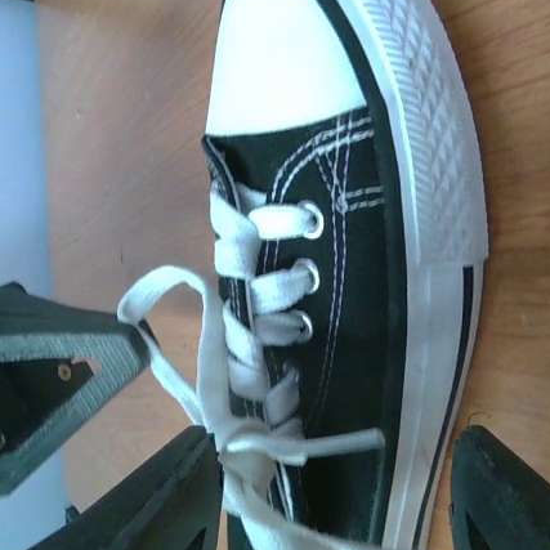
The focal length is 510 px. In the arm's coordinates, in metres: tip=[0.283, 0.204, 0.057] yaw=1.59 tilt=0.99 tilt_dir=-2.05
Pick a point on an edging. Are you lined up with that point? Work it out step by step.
Edging: at (438, 120)
Going straight down, the gripper lands at: (494, 406)
Offset right in the image ~ -0.001 m
Offset up in the image ~ 0.066 m
Image right, in the arm's axes = (cos(yaw), sin(yaw)) = (cos(1.59), sin(1.59)) = (-0.019, 1.000)
Image up, in the arm's axes = (-sin(yaw), cos(yaw)) = (-1.000, -0.019)
Move = offset right * image right + offset up * image up = -0.001 * (-0.019, 1.000) + 0.066 * (-1.000, -0.019) = (-0.066, -0.002) m
Target = tip + move = (0.283, 0.204) + (-0.066, -0.002) = (0.217, 0.202) m
Length of the move = sqrt((-0.066)**2 + (-0.002)**2) = 0.066 m
Lined up (within 0.02 m)? 0.066 >= 0.02, so no
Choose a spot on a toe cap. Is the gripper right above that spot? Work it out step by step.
Toe cap: at (271, 68)
Going straight down, the gripper lands at: (494, 406)
Offset right in the image ~ -0.038 m
Offset up in the image ~ 0.084 m
Image right, in the arm's axes = (cos(yaw), sin(yaw)) = (cos(1.59), sin(1.59)) = (-0.019, 1.000)
Image up, in the arm's axes = (-sin(yaw), cos(yaw)) = (-1.000, -0.019)
Move = offset right * image right + offset up * image up = -0.038 * (-0.019, 1.000) + 0.084 * (-1.000, -0.019) = (-0.083, -0.040) m
Target = tip + move = (0.283, 0.204) + (-0.083, -0.040) = (0.200, 0.164) m
Length of the move = sqrt((-0.083)**2 + (-0.040)**2) = 0.092 m
Lined up (within 0.02 m)? 0.092 >= 0.02, so no
